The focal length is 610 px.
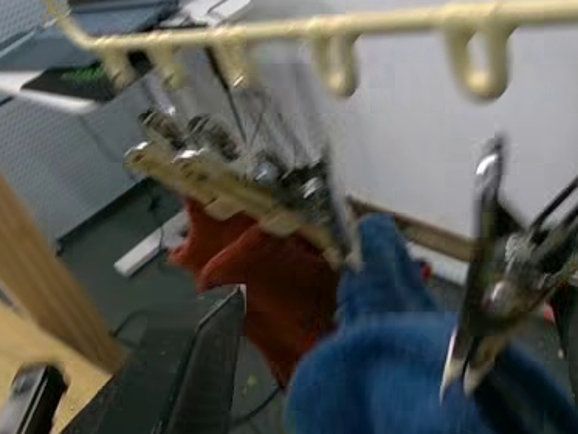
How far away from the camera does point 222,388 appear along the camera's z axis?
0.090 metres

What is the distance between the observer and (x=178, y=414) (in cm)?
7.0

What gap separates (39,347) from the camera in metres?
0.564

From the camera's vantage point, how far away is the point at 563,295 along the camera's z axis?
0.328 ft

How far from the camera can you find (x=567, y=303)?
0.098 meters

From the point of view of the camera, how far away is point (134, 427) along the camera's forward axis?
6.7 cm

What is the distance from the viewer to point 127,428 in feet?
0.219

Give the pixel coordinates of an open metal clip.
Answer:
[510,268]

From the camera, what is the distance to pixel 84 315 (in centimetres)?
53.8
